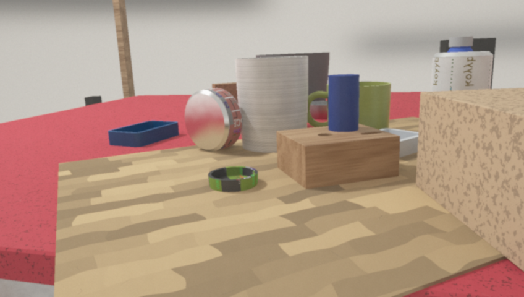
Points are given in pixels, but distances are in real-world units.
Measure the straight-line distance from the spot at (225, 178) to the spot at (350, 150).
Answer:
0.133 meters.
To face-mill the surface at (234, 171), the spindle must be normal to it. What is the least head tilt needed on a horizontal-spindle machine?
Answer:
3°.
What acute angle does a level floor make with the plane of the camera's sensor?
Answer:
77°.
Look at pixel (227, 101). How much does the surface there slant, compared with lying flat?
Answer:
50°.
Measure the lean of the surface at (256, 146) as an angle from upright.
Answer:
3°.
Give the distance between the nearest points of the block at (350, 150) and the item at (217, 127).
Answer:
0.089 meters.
